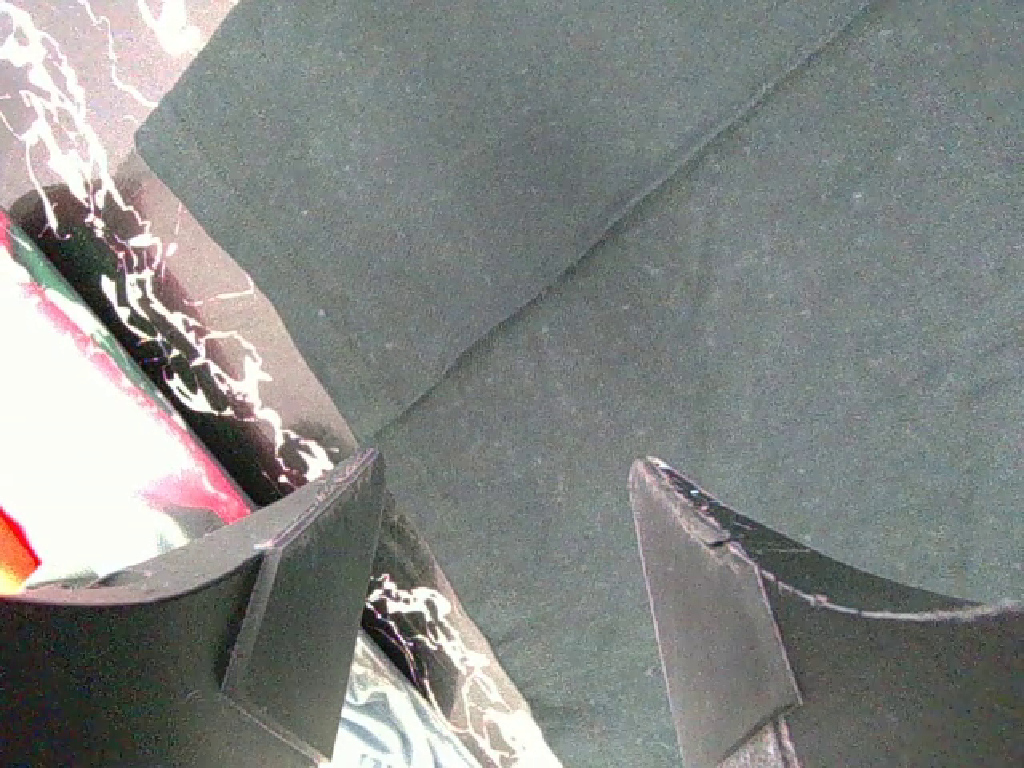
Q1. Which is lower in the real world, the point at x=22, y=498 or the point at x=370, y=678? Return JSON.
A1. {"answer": "point at x=370, y=678"}

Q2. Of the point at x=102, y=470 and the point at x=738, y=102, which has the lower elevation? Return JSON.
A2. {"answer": "point at x=738, y=102"}

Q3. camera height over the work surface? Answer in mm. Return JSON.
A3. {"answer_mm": 207}

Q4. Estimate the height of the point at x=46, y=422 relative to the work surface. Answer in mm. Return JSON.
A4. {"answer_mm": 39}

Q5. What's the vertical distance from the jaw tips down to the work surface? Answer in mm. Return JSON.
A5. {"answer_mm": 77}

